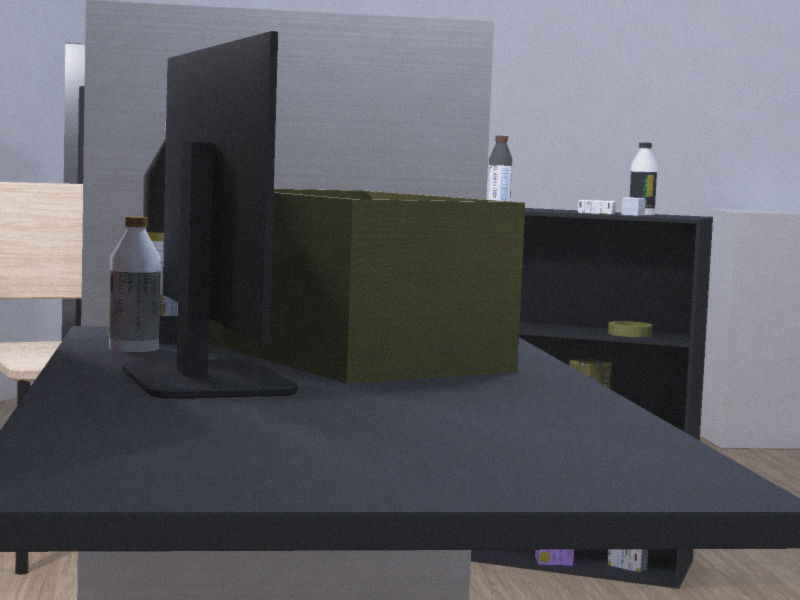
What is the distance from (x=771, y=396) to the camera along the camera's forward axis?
4.791 meters

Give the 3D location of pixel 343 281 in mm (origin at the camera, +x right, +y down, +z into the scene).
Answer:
(-68, -22, 1683)

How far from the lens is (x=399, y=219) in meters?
1.700

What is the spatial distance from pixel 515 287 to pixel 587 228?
164.6 centimetres

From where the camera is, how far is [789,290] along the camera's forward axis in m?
4.761

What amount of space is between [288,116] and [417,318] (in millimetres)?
831

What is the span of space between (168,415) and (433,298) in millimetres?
426

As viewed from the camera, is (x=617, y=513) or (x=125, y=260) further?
(x=125, y=260)

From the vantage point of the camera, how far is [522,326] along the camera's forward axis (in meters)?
3.330

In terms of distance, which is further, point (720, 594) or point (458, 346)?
point (720, 594)

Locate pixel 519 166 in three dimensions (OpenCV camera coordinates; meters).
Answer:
(0.442, -0.493, 5.204)

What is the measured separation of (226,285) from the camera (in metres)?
1.554

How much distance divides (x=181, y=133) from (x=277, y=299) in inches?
9.60

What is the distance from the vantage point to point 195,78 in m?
1.698

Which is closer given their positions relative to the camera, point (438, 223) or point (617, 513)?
point (617, 513)

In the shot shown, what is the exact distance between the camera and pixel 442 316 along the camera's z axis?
175.1cm

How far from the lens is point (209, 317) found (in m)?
1.631
